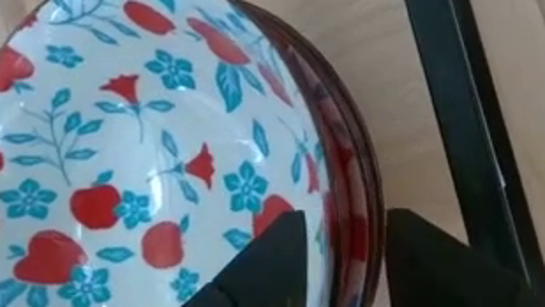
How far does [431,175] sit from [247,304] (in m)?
0.126

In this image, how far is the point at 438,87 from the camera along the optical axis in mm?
153

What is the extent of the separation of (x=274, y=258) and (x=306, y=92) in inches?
1.41

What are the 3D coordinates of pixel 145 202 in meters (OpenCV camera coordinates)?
(-0.033, 0.013, 0.151)

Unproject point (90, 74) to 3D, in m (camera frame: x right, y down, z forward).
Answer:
(-0.045, -0.020, 0.144)

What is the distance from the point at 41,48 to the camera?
0.139 metres

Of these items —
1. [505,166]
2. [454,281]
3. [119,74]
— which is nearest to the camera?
[454,281]

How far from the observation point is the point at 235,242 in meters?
0.140

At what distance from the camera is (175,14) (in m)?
0.121

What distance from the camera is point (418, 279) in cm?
8.5

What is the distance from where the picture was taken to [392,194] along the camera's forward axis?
0.614 ft

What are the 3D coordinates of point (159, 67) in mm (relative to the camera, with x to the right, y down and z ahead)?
(-27, -21, 139)

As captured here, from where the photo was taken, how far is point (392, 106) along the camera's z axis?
0.611 feet

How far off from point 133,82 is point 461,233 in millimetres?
110

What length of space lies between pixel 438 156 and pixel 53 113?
114 mm

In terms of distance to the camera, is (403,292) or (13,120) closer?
(403,292)

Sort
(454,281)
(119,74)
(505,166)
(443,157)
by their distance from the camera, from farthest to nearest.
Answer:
(505,166) > (443,157) > (119,74) > (454,281)

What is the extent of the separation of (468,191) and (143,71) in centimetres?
8.9

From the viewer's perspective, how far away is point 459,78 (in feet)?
0.493

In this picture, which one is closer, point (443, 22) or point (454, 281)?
point (454, 281)

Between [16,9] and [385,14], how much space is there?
1.226 ft

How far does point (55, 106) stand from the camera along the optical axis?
149mm

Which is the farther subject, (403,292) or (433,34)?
(433,34)
